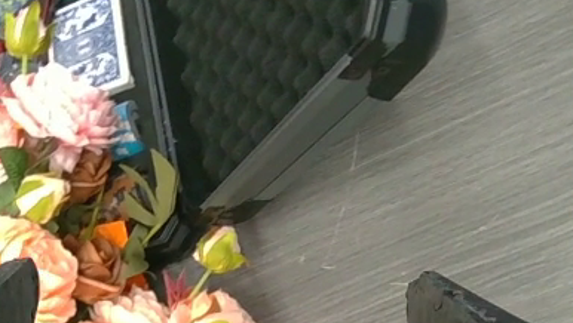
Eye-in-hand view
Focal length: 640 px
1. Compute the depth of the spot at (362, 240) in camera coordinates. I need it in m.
0.423 meters.
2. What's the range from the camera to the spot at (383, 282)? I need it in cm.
That's 40.9 centimeters.
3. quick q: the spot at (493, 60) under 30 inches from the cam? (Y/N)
Y.
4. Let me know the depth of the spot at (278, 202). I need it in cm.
Close to 45.1 centimeters.
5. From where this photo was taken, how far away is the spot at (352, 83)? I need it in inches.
About 11.2 inches from the camera.
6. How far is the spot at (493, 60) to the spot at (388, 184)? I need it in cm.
Around 10.7 centimeters, point to point.
